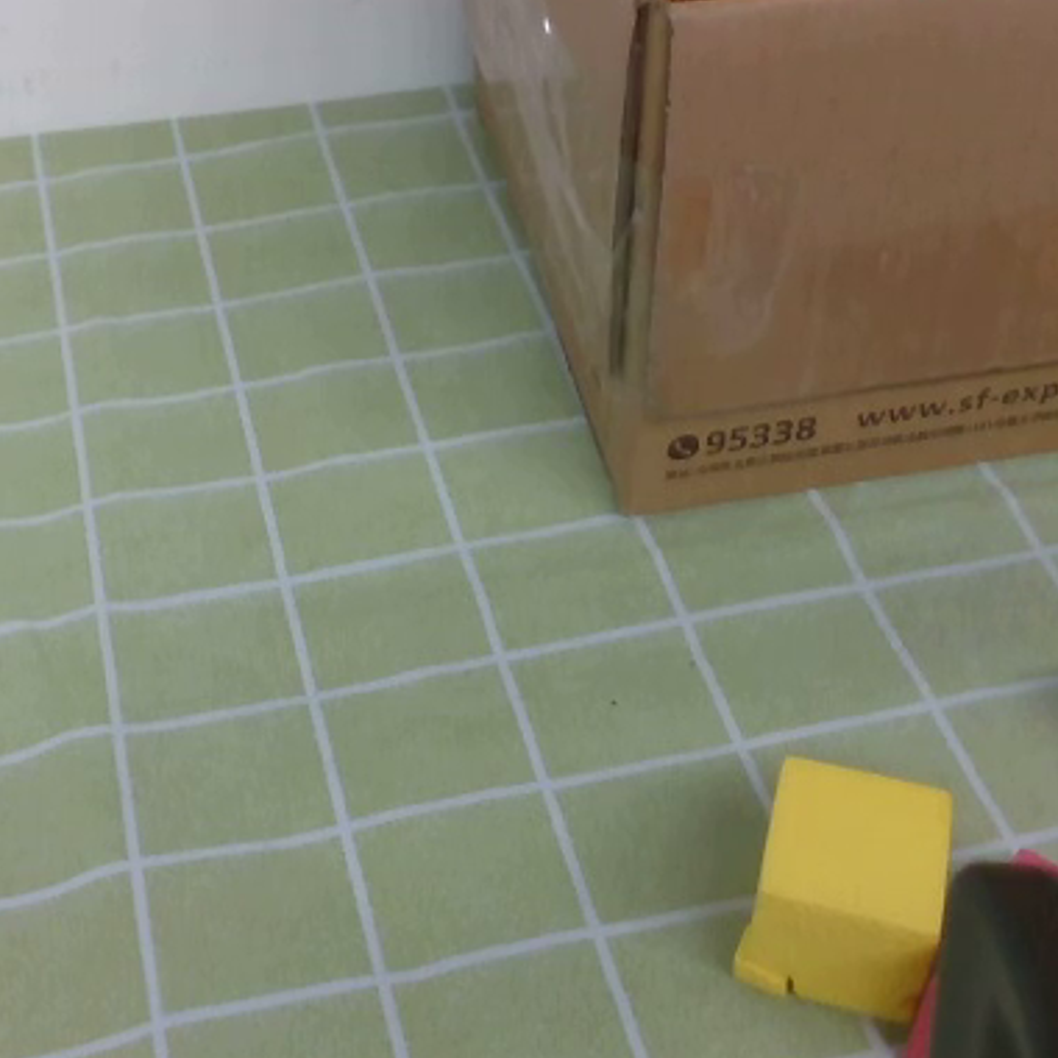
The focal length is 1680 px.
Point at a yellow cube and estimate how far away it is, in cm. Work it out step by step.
Pixel: (847, 914)
Edge pixels: (823, 1001), (879, 777)
Apparent span = √((879 - 823)² + (1001 - 777)²) = 231 px
True span ≈ 5.1 cm
Distance = focal length × true span / apparent span = 1680 × 5.1 / 231 = 37.1 cm
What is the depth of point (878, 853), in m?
0.358
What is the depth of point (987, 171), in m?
0.398
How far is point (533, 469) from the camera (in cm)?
49.6
